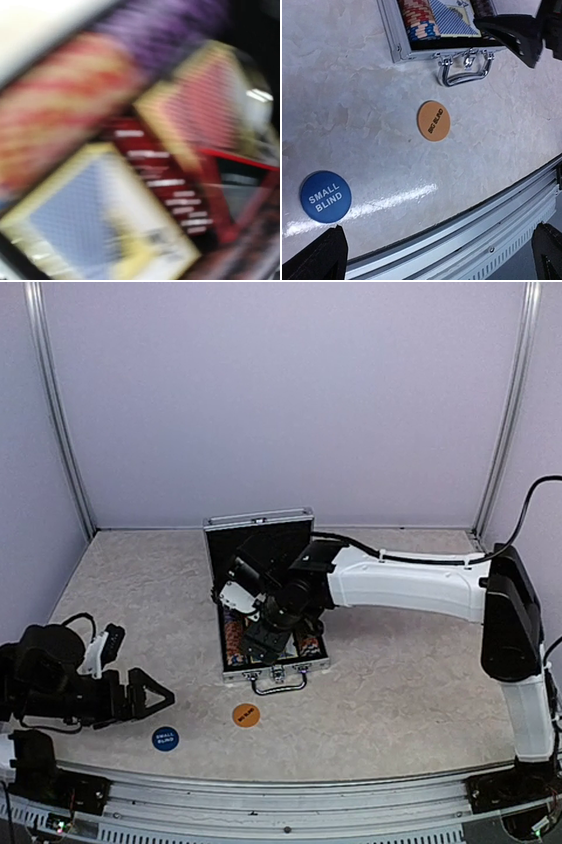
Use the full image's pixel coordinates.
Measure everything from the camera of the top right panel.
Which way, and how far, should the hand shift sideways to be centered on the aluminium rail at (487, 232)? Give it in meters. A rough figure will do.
right 0.08 m
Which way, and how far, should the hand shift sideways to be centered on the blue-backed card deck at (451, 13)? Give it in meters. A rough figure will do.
right 0.02 m
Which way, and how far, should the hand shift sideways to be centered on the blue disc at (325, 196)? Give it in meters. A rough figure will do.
left 0.10 m
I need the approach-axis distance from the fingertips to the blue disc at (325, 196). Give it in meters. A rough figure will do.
0.08 m
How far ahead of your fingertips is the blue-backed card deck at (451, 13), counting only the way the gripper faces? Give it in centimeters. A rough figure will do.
26 cm
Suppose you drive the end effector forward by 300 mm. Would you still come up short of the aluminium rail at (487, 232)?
no
